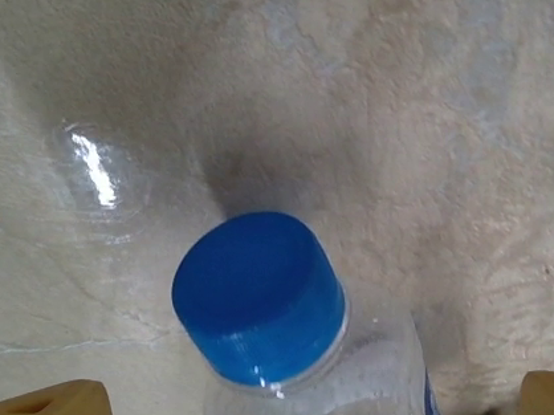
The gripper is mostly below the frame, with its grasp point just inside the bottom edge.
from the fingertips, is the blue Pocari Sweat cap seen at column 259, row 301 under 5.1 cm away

Yes.

